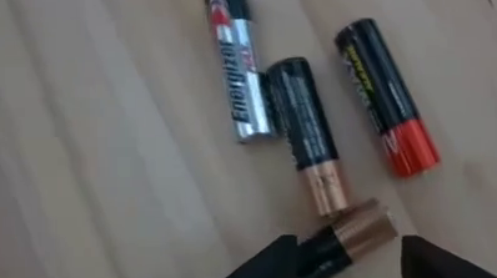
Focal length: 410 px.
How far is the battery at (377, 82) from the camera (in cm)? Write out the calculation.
Physical size ≈ 4.9 cm
Opposite edges: (350, 23), (420, 171)
Apparent size = sqrt((420 - 350)^2 + (171 - 23)^2) = 164 px
Depth = focal length * physical size / apparent size = 410 * 4.9 / 164 = 12.3 cm
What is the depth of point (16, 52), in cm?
13.9
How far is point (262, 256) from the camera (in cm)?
9.1
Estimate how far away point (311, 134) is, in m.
0.12
